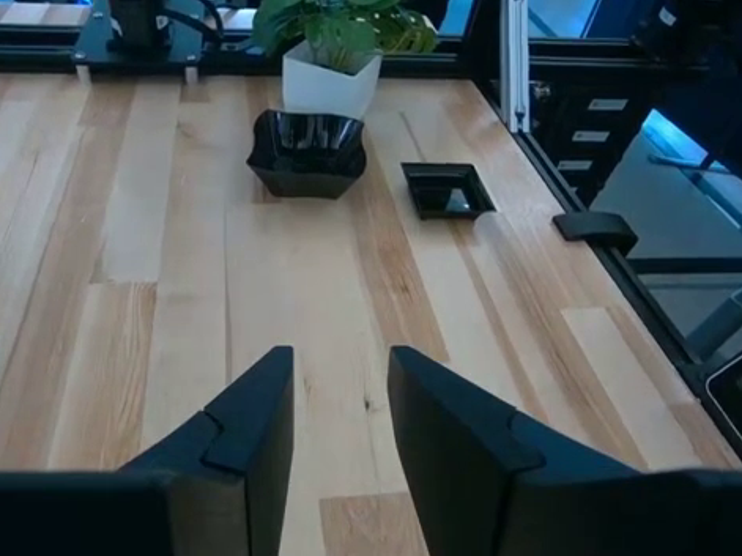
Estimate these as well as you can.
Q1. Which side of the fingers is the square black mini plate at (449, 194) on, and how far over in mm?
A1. 111 millimeters right.

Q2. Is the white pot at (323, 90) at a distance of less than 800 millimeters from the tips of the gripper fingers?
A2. Yep.

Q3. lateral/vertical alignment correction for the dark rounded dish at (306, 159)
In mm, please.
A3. 5 millimeters left; 9 millimeters up.

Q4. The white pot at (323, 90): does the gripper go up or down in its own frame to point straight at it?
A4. Up.

